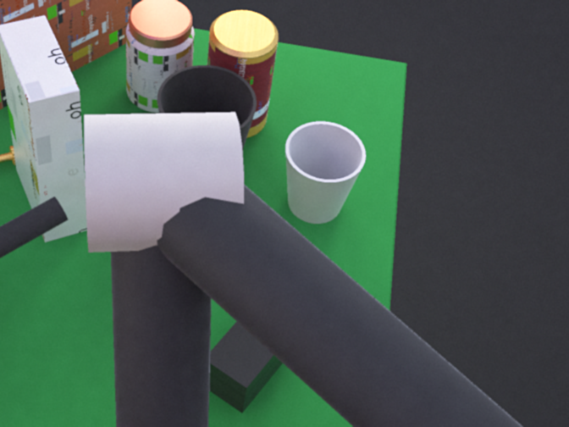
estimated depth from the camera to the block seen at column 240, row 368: 84.8 centimeters
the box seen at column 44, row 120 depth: 83.4 centimeters
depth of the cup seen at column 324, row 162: 101.6 centimeters
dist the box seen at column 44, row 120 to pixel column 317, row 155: 28.8 centimeters
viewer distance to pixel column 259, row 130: 106.6 centimeters
